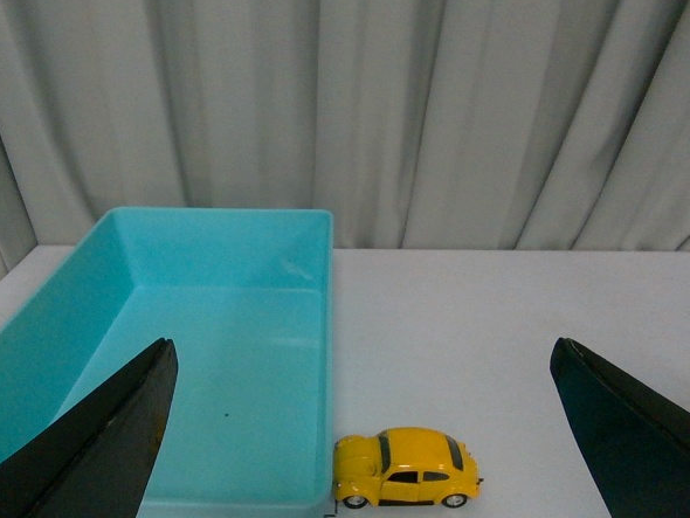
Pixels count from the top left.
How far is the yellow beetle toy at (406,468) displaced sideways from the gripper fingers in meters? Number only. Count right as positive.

0.052

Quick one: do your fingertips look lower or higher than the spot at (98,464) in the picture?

higher

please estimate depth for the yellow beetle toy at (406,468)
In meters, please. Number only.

0.310

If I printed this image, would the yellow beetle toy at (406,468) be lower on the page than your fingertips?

yes

